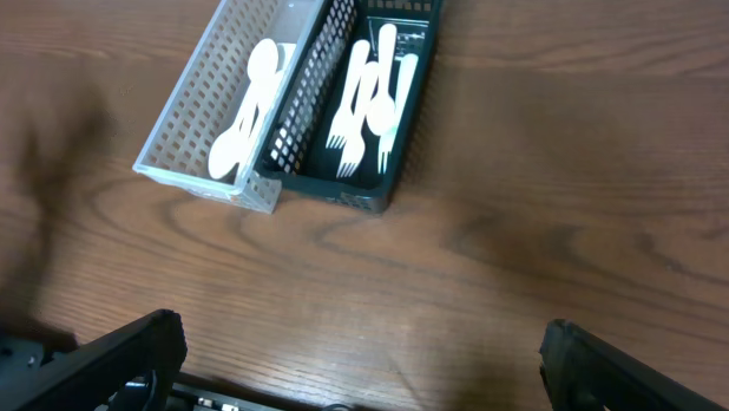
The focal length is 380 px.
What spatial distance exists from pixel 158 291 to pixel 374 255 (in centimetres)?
23.8

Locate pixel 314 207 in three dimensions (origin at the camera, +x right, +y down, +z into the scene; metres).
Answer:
(-0.054, 0.002, 0.415)

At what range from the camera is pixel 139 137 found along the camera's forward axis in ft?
1.614

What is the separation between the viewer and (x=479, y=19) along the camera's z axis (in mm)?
470

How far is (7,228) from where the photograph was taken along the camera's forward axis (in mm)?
475

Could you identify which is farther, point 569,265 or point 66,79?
point 66,79

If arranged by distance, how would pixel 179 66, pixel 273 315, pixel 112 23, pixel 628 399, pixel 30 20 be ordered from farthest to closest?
pixel 30 20, pixel 112 23, pixel 179 66, pixel 273 315, pixel 628 399

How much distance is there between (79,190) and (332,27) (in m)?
0.376

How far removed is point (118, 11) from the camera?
59.5cm

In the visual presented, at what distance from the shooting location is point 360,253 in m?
0.389

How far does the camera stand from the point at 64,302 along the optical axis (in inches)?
16.67

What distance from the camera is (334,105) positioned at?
0.453 m

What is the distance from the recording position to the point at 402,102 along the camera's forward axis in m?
0.427

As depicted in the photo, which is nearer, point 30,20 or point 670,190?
point 670,190

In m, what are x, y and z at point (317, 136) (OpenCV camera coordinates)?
(-0.054, -0.079, 0.440)

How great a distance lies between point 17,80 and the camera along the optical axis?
1.884ft

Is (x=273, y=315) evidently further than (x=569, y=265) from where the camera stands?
Yes

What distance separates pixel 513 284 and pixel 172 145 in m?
0.366

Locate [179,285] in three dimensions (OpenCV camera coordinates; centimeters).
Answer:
(-19.9, 8.6, 40.8)

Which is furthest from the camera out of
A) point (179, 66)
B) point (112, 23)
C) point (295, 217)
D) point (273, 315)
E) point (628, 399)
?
point (112, 23)

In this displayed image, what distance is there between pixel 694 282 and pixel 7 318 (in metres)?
0.700

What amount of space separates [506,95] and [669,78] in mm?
164

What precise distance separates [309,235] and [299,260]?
0.028 meters
